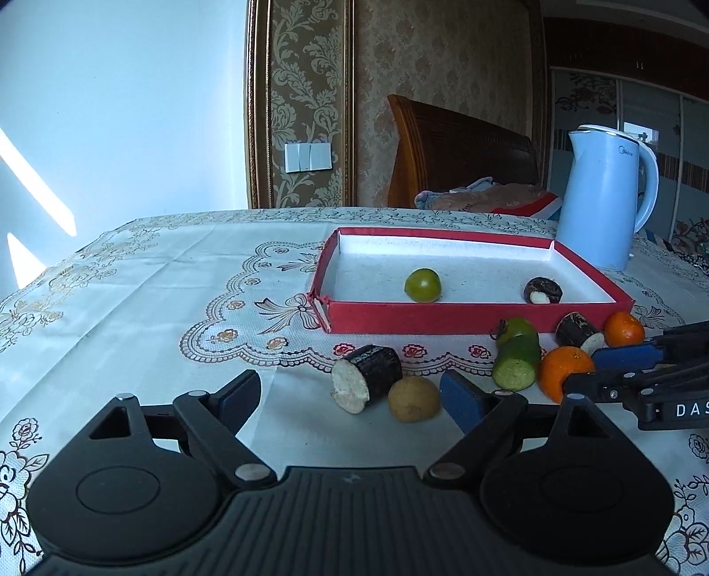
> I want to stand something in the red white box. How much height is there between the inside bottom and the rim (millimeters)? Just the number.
32
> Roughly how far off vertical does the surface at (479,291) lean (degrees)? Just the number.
88
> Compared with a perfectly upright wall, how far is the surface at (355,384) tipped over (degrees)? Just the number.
13
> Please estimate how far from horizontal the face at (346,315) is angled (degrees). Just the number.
79
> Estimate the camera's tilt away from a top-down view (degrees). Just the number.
64
